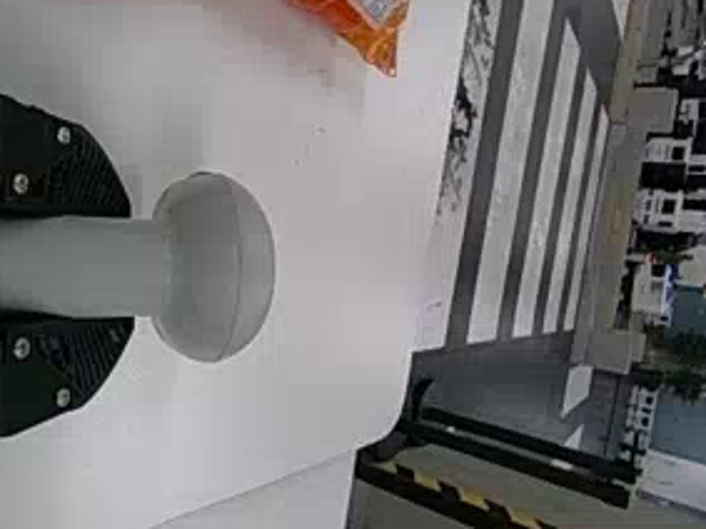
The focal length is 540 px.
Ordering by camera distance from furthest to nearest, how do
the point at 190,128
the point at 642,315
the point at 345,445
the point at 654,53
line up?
the point at 642,315 > the point at 654,53 > the point at 345,445 > the point at 190,128

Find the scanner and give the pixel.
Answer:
(218, 268)

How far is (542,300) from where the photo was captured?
4537 millimetres

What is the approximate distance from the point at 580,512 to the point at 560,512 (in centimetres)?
10.8

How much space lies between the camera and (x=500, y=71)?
9.461 feet

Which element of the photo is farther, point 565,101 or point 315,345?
point 565,101

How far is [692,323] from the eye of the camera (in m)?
12.999

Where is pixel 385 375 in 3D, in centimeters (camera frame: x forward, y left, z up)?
(48.8, -2.7, -9.9)

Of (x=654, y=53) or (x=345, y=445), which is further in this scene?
(x=654, y=53)

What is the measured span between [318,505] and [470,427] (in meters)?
2.227

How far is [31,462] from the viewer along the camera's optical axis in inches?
8.66

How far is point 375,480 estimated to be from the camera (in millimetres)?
1438

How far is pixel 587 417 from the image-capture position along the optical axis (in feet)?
27.281

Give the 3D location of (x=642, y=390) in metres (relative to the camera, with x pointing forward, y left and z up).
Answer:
(13.269, -6.683, -2.936)

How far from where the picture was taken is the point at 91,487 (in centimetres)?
24.8

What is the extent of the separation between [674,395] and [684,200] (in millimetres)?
6188

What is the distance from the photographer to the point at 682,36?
9165 mm

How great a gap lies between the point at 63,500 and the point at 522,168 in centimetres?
351.4
